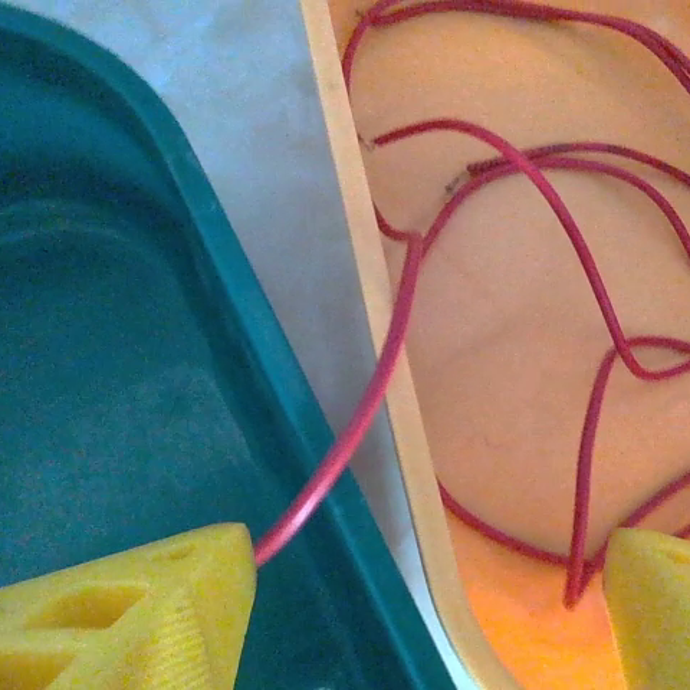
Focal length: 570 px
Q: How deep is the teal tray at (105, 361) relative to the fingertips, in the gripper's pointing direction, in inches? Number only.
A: 2.6
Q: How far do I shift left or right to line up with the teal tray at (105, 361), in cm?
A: 8.9 left
